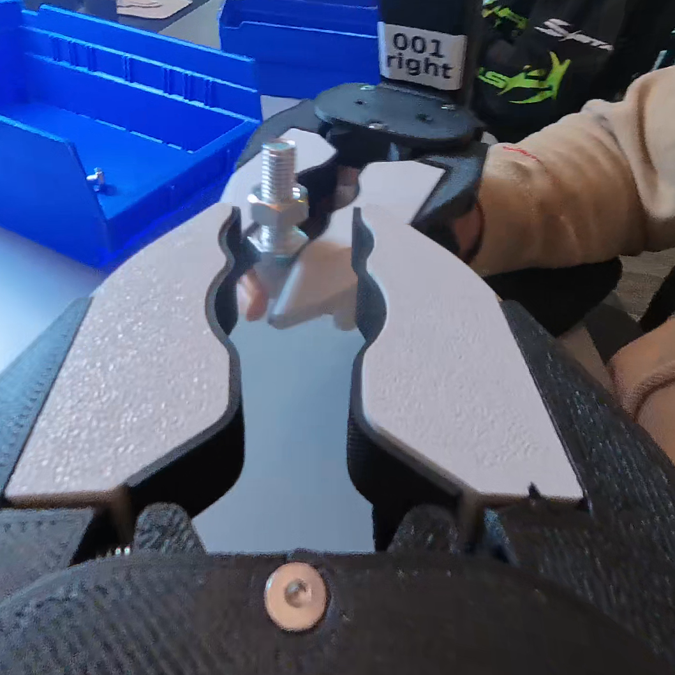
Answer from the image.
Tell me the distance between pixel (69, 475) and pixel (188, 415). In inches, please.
approx. 0.6 in
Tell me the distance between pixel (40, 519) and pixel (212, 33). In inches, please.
approx. 40.9 in
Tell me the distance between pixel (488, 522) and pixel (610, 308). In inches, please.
approx. 17.0 in
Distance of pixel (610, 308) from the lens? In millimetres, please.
approx. 446 mm
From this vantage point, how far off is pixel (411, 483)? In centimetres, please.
approx. 7.4 cm
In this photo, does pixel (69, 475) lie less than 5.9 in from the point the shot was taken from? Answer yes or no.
yes
